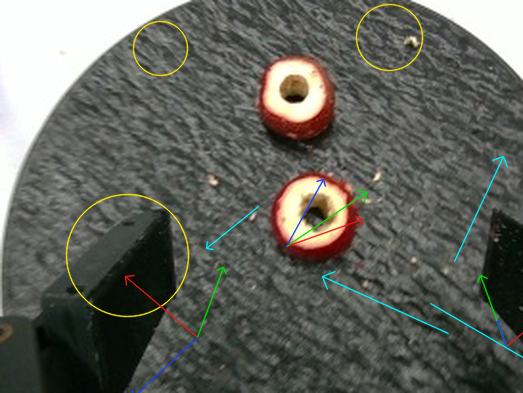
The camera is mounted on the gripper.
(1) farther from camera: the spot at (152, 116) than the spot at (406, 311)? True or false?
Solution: True
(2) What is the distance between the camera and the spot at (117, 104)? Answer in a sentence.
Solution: It's roughly 17.8 cm from the lens.
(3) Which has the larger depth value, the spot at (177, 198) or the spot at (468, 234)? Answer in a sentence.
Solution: The spot at (177, 198) is more distant.
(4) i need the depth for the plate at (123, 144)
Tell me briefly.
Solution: Looks like 17.6 cm.
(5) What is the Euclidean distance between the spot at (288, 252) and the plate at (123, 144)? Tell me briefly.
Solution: 8.1 cm or so.
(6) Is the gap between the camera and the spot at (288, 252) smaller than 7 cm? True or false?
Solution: False
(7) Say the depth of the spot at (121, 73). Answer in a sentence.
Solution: It's roughly 17.9 cm from the lens.
